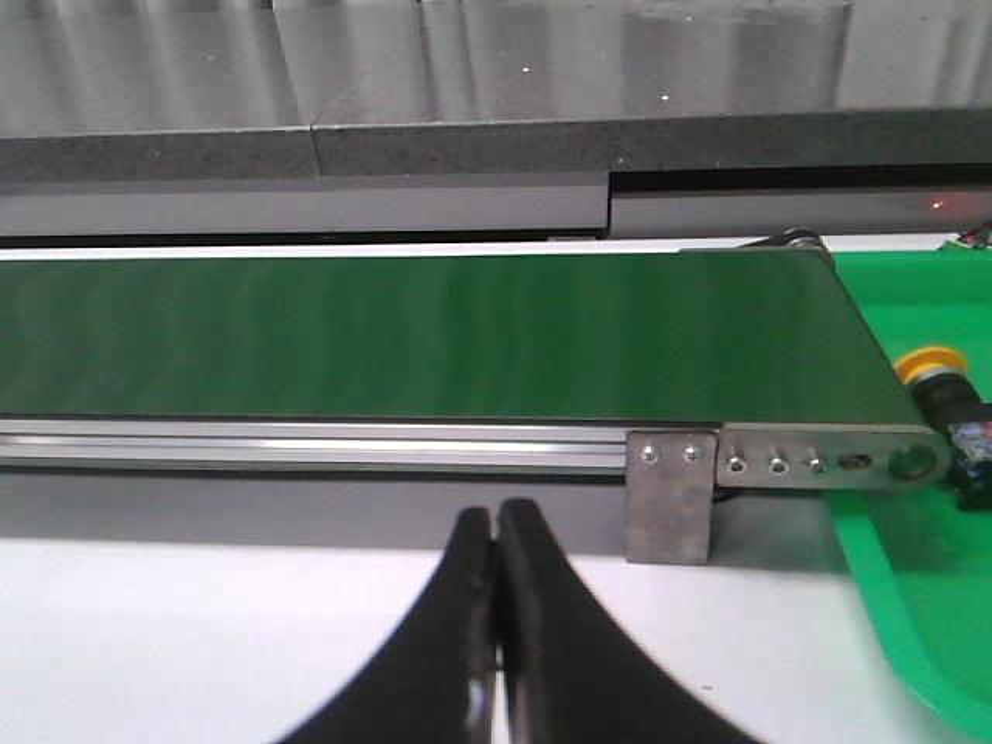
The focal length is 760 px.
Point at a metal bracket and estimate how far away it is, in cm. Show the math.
Pixel: (670, 464)
Opposite edges: (627, 495), (712, 497)
Span in the image = √((712 - 627)² + (497 - 495)²) = 85 px
Physical span ≈ 3.3 cm
Distance from the camera = focal length · physical span / span in the image = 760 · 3.3 / 85 = 29.5 cm
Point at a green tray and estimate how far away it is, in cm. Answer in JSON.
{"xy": [918, 551], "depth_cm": 31.3}
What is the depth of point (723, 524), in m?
0.337
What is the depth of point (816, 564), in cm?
31.5
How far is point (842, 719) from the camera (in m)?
0.259
